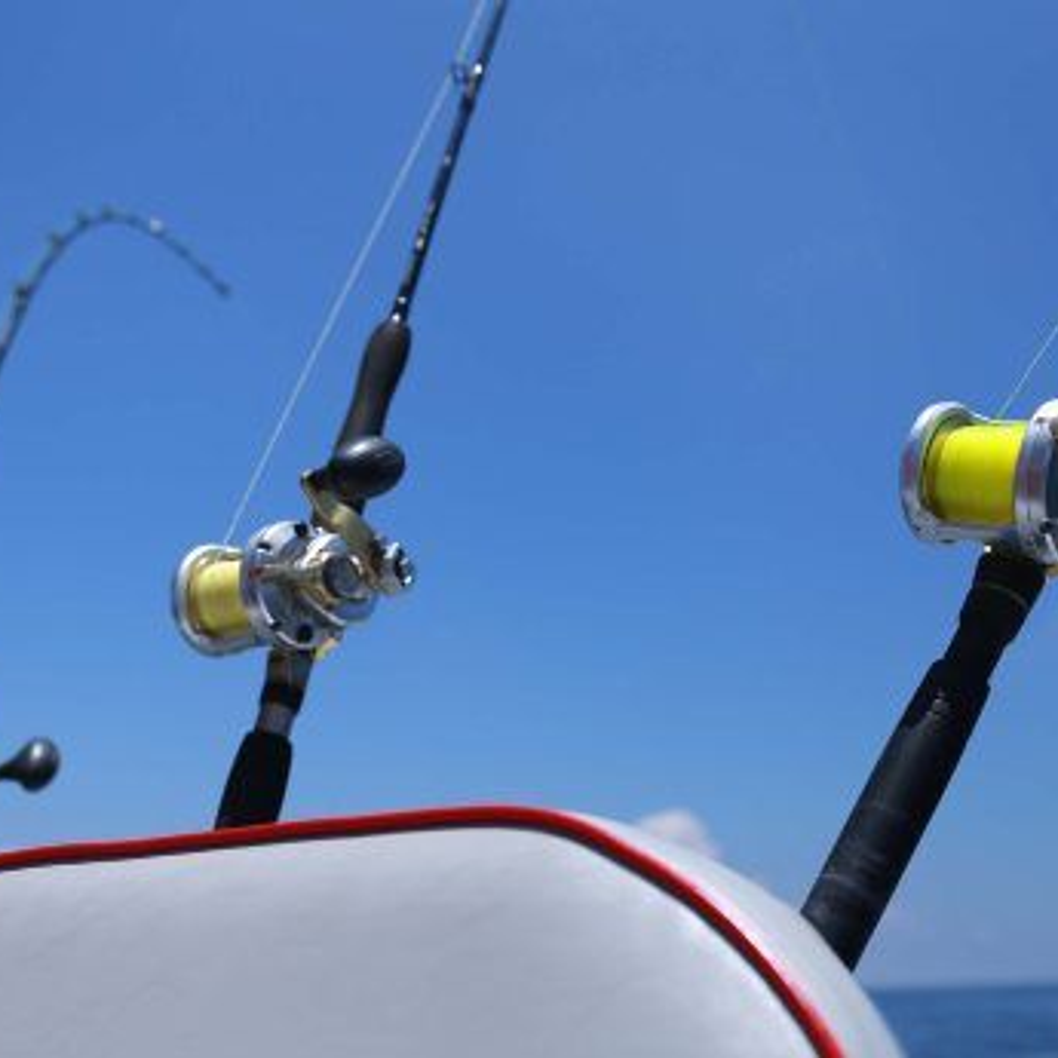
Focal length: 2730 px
Question: What is the distance between the camera and the surface at (216, 878), in metres? A rough figure will do. Format: JSON
Answer: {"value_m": 0.97}

Question: The surface at (660, 909) further away than the yellow reel spool seen at (961, 473)? Format: JSON
Answer: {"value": false}

Question: How far does the camera sit from the surface at (989, 492), in metres? A rough figure will do. Format: JSON
Answer: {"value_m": 1.28}

Question: Let me check the distance from the yellow reel spool seen at (961, 473) to the surface at (989, 492). In metres, please. A rough figure will do. Format: JSON
Answer: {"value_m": 0.02}

Question: How far does the surface at (387, 900) lie from the point of view of this shot, in metres? A rough figure will do. Format: JSON
Answer: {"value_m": 0.94}

Question: The surface at (387, 900) and the surface at (216, 878): distance, in metres? A rough figure will do. Format: JSON
Answer: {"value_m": 0.07}

